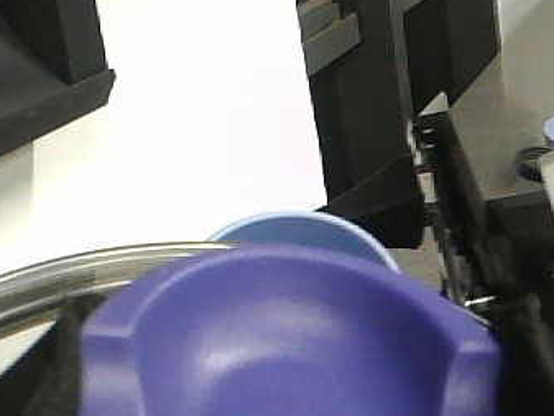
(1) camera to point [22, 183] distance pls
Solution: I'd estimate 21.2 in.
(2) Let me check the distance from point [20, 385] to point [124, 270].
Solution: Estimated: 7.2 in.
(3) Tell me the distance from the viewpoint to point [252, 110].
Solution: Close to 31.1 in.
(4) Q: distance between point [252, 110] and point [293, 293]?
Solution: I'd say 26.7 in.
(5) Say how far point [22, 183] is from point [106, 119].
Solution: About 3.6 in, straight-line.
